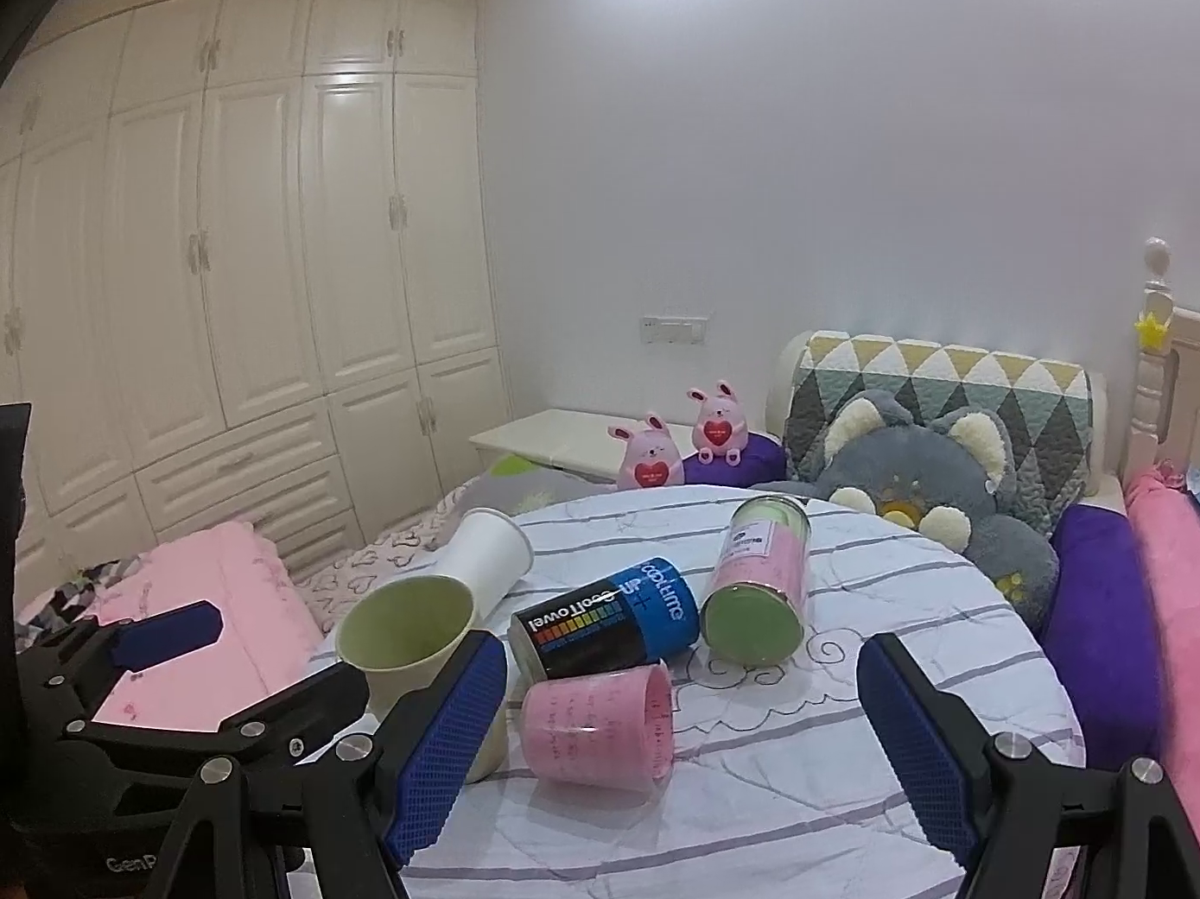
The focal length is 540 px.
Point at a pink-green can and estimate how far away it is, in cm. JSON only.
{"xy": [757, 592], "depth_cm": 30.9}
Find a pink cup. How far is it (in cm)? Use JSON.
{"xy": [603, 729], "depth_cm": 23.0}
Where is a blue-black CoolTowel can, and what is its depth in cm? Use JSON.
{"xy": [637, 616], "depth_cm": 31.2}
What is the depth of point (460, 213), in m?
1.766
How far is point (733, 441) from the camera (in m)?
1.050
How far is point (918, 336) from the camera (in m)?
1.094
